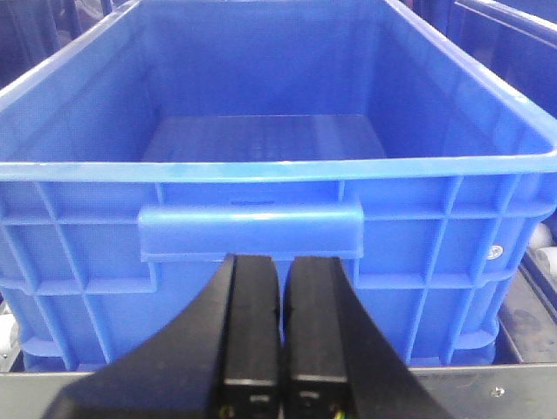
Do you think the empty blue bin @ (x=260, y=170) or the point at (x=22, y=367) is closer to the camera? empty blue bin @ (x=260, y=170)
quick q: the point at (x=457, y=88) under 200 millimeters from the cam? No.
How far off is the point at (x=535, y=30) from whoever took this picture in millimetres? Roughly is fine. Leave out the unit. 403
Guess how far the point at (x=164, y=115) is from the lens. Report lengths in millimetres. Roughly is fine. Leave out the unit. 578
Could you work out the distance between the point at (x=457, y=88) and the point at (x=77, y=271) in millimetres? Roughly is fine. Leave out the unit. 273
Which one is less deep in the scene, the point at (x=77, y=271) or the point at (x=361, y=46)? point at (x=77, y=271)
